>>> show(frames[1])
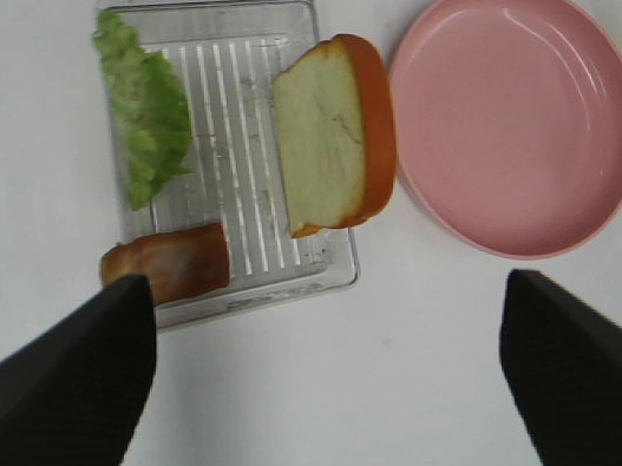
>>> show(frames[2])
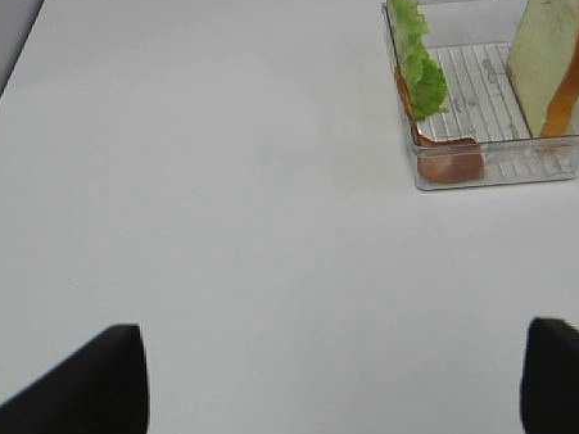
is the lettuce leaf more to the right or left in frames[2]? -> right
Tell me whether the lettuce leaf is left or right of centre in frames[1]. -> left
